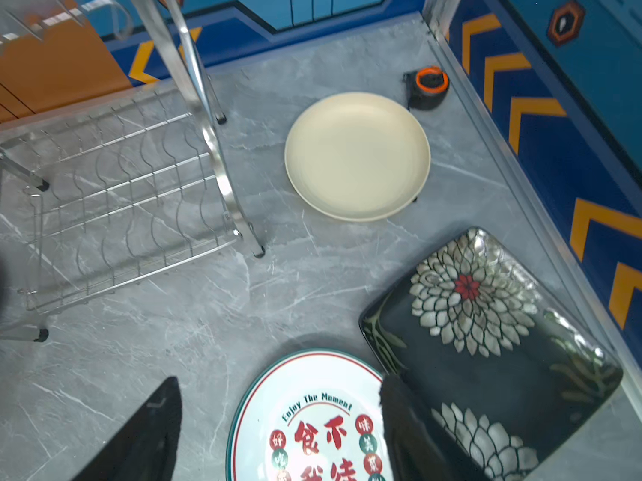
1. Does the black floral plate at (489, 333) show up to the left of the hand in the frame?
A. No
B. Yes
A. No
2. Looking at the picture, would you say the black floral plate at (489, 333) is left or right of the plain cream plate at (357, 155)?
A. right
B. left
A. right
3. Ignoring left and right, is the black floral plate at (489, 333) up or down from the plain cream plate at (357, 155) in the picture?
A. up
B. down
B. down
